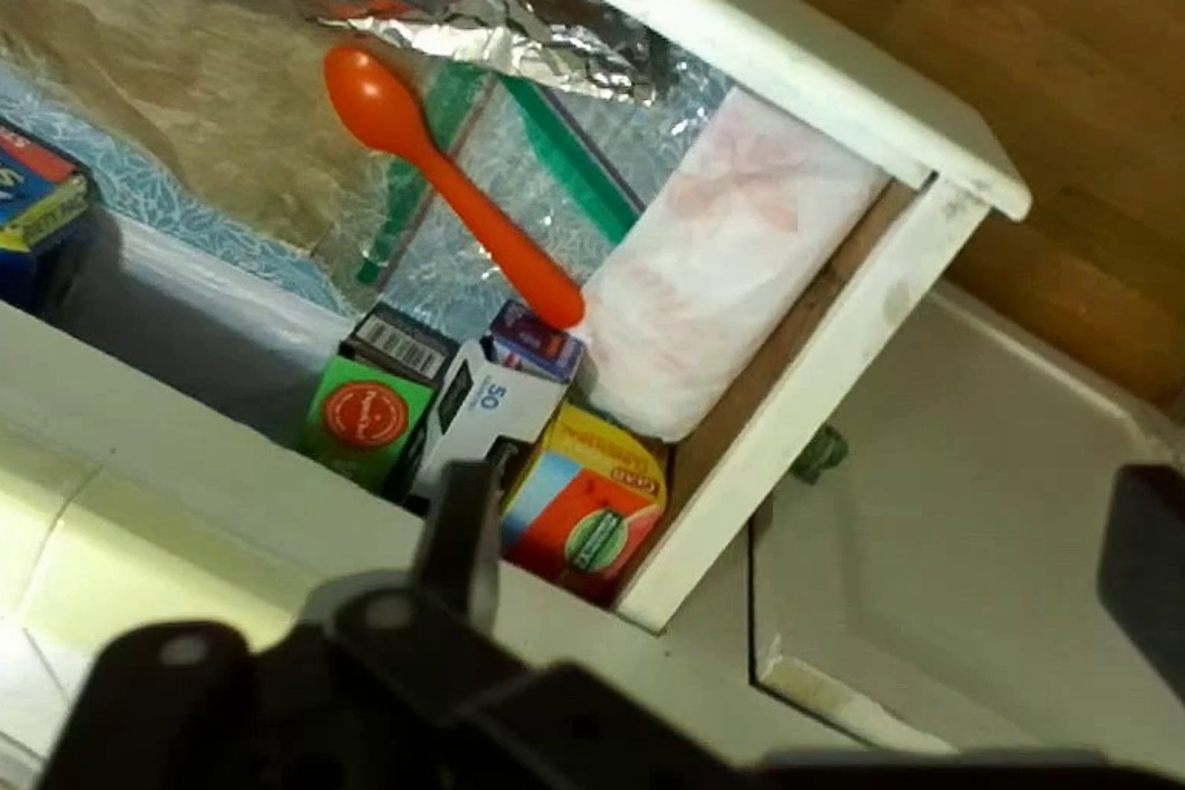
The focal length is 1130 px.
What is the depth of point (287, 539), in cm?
40.3
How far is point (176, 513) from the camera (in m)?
0.382
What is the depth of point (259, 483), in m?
0.428
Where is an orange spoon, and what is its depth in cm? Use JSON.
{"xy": [372, 101], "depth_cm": 47.8}
